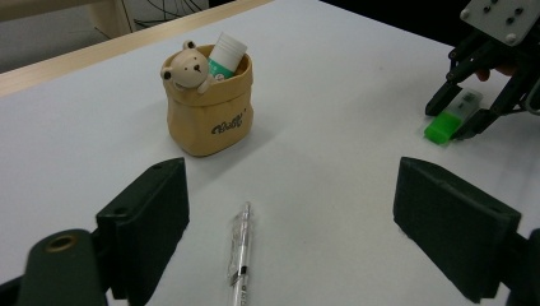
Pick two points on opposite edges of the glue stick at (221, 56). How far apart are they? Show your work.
True size ≈ 2.4 cm
Edges: (212, 52), (237, 65)
Apparent size = sqrt((237 - 212)^2 + (65 - 52)^2) = 28 px
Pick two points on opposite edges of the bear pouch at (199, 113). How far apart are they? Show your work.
True size ≈ 7.8 cm
Edges: (169, 123), (250, 97)
Apparent size = sqrt((250 - 169)^2 + (123 - 97)^2) = 85 px
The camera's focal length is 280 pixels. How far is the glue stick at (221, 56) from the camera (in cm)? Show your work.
Distance = focal length * true size / apparent size = 280 * 2.4 / 28 = 24.0 cm
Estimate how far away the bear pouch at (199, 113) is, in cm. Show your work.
Distance = focal length * true size / apparent size = 280 * 7.8 / 85 = 25.7 cm
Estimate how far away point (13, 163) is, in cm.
24.9
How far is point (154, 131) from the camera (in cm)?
28.8
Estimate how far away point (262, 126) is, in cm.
30.3
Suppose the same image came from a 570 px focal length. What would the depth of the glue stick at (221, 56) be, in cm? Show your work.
Distance = focal length * true size / apparent size = 570 * 2.4 / 28 = 48.9 cm
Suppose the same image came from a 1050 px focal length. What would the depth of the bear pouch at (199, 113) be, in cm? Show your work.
Distance = focal length * true size / apparent size = 1050 * 7.8 / 85 = 96.4 cm
